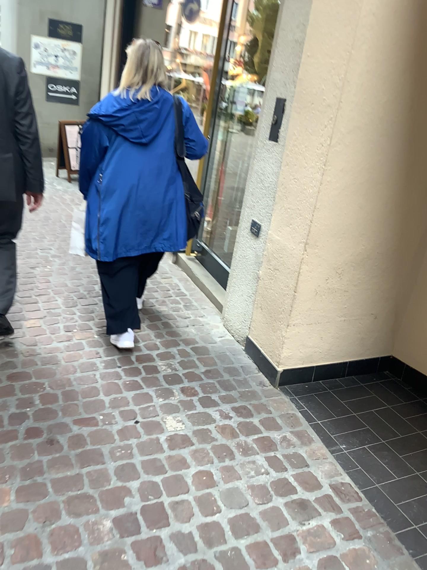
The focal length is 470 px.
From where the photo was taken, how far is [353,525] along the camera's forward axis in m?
1.62

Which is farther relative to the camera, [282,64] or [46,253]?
[46,253]

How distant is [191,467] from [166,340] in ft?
3.37

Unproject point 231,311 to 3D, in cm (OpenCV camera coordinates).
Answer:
(11, 20, 282)

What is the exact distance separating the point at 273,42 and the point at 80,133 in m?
1.07

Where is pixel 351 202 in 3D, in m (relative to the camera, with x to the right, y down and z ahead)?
(0.62, -0.34, 2.13)

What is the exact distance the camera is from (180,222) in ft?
8.50

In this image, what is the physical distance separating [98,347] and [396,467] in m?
1.56

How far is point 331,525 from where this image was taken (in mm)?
1612

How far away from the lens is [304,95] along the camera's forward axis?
6.76 ft

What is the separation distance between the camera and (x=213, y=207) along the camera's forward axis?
3.85 meters

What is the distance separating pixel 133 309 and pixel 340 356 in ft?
3.74

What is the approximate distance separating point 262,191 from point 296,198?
0.31 meters

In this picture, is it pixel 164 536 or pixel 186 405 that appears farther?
pixel 186 405

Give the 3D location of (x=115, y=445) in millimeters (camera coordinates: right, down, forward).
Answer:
(-381, 653, 1862)

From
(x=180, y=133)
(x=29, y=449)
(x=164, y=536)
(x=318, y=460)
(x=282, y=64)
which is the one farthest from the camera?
(x=180, y=133)

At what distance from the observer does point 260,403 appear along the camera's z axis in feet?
7.37

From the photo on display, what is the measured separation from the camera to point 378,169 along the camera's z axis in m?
2.10

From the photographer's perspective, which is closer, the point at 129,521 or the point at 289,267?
the point at 129,521

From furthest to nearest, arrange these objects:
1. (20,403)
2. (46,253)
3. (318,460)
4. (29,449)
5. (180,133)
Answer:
1. (46,253)
2. (180,133)
3. (20,403)
4. (318,460)
5. (29,449)

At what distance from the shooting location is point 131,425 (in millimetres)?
1990

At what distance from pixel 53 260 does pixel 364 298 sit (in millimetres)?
2441

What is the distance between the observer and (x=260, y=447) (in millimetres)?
1944
